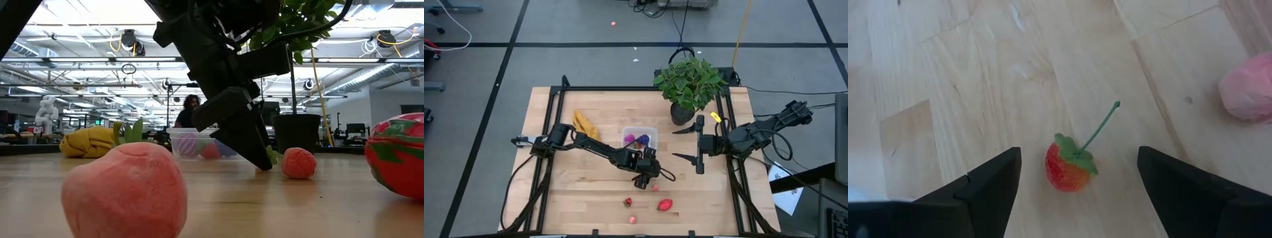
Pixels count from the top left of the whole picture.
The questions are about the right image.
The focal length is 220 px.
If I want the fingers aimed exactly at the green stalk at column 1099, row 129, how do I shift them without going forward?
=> 9 millimeters right / 14 millimeters up.
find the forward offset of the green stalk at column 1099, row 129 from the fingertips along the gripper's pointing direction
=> 6 millimeters.
